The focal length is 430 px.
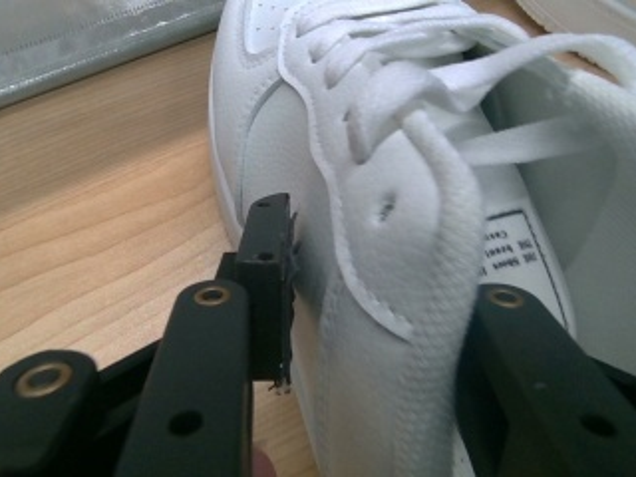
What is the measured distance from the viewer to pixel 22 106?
7.51 inches

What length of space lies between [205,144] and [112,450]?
0.15 m

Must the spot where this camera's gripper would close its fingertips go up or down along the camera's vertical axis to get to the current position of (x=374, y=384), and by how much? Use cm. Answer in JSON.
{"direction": "down", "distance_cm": 2.2}

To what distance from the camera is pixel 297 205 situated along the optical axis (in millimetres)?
99

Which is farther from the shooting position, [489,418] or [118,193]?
[118,193]

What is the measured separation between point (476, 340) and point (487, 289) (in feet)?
0.04

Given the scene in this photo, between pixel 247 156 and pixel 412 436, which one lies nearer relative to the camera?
pixel 412 436

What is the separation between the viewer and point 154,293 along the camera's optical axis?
158mm

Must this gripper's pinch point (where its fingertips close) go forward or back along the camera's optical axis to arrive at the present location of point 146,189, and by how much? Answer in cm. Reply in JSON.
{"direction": "forward", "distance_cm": 6.4}

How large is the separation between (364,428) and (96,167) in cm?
15.9

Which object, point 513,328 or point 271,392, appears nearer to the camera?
point 513,328

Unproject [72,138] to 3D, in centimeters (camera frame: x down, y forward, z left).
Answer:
(-4.4, 18.5, 10.7)

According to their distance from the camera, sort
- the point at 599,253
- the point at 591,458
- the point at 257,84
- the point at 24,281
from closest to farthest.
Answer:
the point at 591,458, the point at 599,253, the point at 257,84, the point at 24,281

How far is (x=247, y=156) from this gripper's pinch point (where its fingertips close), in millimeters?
39

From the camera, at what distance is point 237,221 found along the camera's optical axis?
0.454 ft

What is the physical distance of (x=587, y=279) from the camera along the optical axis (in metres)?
0.10

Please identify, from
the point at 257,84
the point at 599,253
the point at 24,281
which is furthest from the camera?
the point at 24,281

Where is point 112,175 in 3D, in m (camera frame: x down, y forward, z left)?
(-0.026, 0.178, 0.086)

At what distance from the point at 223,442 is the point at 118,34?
217mm

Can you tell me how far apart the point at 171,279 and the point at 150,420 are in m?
0.12

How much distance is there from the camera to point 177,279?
0.16 metres

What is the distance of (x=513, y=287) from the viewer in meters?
0.08

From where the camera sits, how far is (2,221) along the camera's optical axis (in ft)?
0.55

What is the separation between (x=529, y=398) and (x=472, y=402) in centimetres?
1.5

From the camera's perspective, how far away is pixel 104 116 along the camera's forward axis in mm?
191

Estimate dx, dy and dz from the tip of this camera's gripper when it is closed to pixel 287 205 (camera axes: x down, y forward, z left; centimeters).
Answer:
(-0.9, -1.4, 1.4)

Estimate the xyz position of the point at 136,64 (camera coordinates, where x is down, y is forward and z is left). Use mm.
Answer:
(-84, 204, 87)
